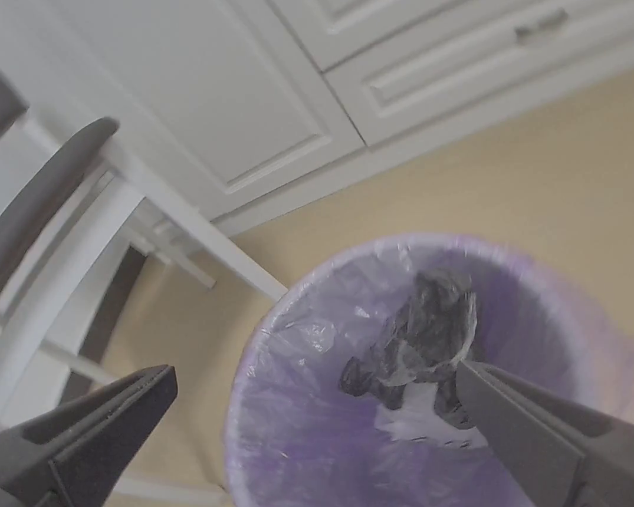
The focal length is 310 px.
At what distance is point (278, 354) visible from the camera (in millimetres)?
242

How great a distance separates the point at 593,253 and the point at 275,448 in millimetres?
434

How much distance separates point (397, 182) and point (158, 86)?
0.524m

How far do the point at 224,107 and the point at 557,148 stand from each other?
2.032 feet

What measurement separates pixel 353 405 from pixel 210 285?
1.982 feet

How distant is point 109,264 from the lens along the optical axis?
1010 millimetres

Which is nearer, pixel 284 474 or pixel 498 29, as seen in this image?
pixel 284 474

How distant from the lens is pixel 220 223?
32.28 inches

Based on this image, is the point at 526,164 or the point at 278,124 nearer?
the point at 526,164

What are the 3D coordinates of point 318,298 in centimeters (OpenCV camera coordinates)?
(0.1, 3.7, 24.9)

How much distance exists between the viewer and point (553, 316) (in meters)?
0.139

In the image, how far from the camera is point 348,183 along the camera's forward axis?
2.273ft

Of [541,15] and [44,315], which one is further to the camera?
[541,15]

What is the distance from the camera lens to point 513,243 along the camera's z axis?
408 millimetres

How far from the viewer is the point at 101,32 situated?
0.399 meters

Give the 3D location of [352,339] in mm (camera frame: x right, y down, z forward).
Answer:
(30, 73, 255)

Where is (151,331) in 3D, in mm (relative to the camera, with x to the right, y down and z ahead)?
(-475, 235, 816)

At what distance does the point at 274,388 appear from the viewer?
23.3cm

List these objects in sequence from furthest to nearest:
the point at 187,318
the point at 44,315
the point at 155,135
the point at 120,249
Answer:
the point at 120,249 > the point at 187,318 > the point at 155,135 > the point at 44,315

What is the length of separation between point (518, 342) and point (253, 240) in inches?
27.45

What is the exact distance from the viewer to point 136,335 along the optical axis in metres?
0.858

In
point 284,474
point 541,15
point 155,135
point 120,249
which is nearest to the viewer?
point 284,474

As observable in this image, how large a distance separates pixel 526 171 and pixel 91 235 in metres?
0.622
